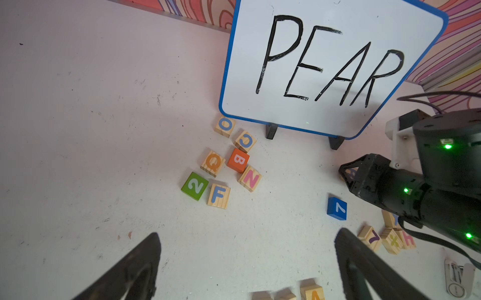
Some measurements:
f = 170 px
Query: What about the plain blue cube, within 40 centimeters of the jaw tips?
Result: Yes
Query: Move the end effector until it points at the whiteboard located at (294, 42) — how far in each direction, sideways and vertical? Tell me briefly.
Result: 7.6 centimeters right and 10.5 centimeters up, roughly.
Query: How far away from the fingertips is the block located at (194, 186)? Answer in a sentence.
Result: The fingertips are 16.8 centimeters from the block located at (194, 186).
